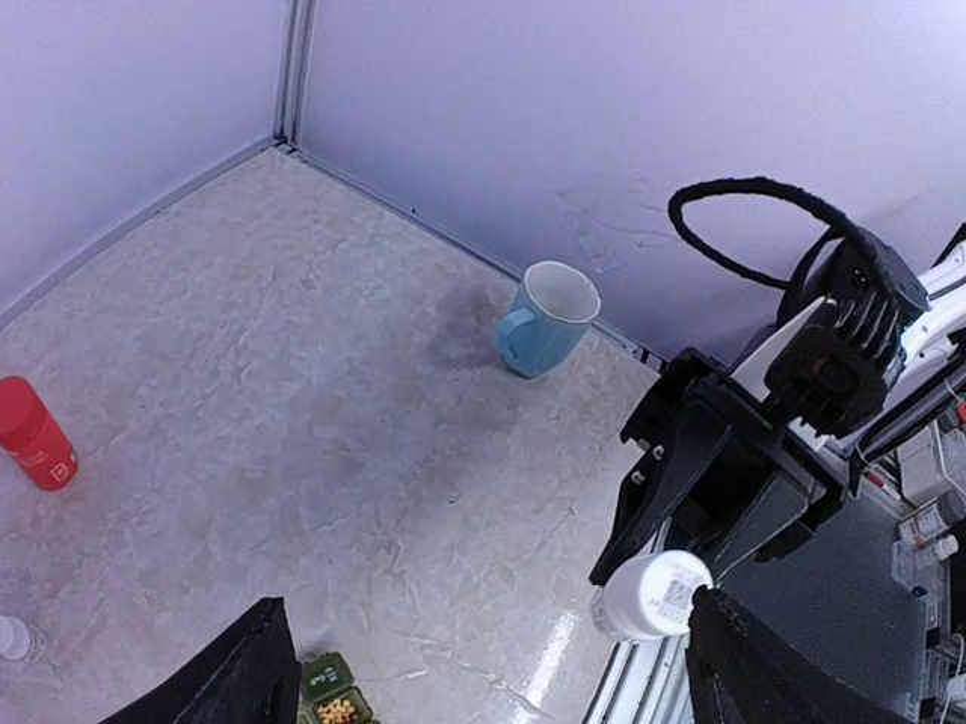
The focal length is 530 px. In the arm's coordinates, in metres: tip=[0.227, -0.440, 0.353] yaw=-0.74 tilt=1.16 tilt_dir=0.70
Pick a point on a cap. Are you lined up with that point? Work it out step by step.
Cap: at (21, 408)
Where the gripper would land if lowered vertically: (363, 699)
Error right in the image ≈ -0.289 m
Error up in the image ≈ 0.141 m
Image right, in the arm's axes = (cos(yaw), sin(yaw)) = (cos(-0.74), sin(-0.74)) = (0.738, -0.674)
Image up, in the arm's axes = (-sin(yaw), cos(yaw)) = (0.674, 0.738)
Move = error right × image right + error up × image up = -0.289 × (0.738, -0.674) + 0.141 × (0.674, 0.738) = (-0.118, 0.299) m
Target = tip + move = (0.227, -0.440) + (-0.118, 0.299) = (0.109, -0.141) m
Length of the move = √((-0.118)² + 0.299²) = 0.321 m
Lined up (within 0.02 m)? 0.321 ≥ 0.02, so no
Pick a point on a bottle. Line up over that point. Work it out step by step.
Bottle: at (35, 441)
Where the gripper would land if lowered vertically: (363, 699)
Error right in the image ≈ -0.284 m
Error up in the image ≈ 0.130 m
Image right, in the arm's axes = (cos(yaw), sin(yaw)) = (cos(-0.74), sin(-0.74)) = (0.738, -0.674)
Image up, in the arm's axes = (-sin(yaw), cos(yaw)) = (0.674, 0.738)
Move = error right × image right + error up × image up = -0.284 × (0.738, -0.674) + 0.130 × (0.674, 0.738) = (-0.122, 0.287) m
Target = tip + move = (0.227, -0.440) + (-0.122, 0.287) = (0.105, -0.153) m
Length of the move = √((-0.122)² + 0.287²) = 0.312 m
Lined up to begin with (within 0.02 m)? 0.312 ≥ 0.02, so no
